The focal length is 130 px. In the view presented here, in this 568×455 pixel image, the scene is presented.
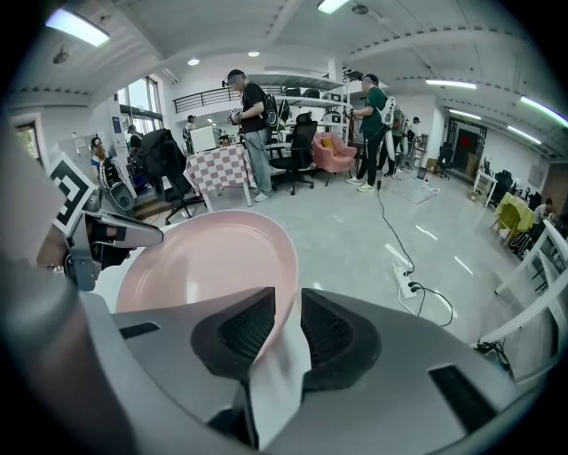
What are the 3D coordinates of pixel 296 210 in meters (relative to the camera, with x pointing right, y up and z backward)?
(0.117, 0.143, -1.526)

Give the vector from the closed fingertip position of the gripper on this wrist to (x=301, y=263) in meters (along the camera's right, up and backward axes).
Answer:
(0.113, -0.242, -0.839)

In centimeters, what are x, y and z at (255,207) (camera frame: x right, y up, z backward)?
(-39.4, 19.0, -165.0)

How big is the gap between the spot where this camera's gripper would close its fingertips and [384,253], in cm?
114.6

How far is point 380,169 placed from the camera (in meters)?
2.662

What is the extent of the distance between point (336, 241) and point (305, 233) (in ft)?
0.923

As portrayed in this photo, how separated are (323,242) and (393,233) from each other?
715 mm

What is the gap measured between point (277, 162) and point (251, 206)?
0.750 meters

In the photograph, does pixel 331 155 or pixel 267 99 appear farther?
pixel 331 155

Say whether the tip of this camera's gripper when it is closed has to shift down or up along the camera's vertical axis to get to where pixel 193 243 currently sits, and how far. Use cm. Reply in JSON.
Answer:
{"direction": "up", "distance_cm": 2.3}

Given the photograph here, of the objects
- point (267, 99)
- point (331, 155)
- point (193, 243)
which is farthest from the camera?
point (331, 155)

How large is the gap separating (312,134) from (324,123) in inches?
36.22

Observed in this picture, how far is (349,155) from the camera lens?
6.440 feet

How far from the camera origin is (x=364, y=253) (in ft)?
3.120

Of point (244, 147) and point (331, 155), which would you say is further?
point (331, 155)

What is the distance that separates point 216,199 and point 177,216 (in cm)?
63.4

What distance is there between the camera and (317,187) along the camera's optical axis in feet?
6.525

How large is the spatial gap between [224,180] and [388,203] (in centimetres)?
204.1

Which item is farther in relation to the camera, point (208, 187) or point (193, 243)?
point (208, 187)

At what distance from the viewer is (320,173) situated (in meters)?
2.536

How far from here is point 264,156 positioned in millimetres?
1524

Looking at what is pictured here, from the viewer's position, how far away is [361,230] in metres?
1.165

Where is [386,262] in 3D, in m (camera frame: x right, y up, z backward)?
(0.748, -0.299, -0.852)

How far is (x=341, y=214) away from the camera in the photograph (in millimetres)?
1389

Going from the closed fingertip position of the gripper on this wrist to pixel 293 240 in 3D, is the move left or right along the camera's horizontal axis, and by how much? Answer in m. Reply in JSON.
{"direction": "right", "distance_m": 0.064}

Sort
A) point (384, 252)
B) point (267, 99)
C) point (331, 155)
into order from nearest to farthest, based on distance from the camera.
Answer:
1. point (384, 252)
2. point (267, 99)
3. point (331, 155)

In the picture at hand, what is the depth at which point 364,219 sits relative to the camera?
1.287 m
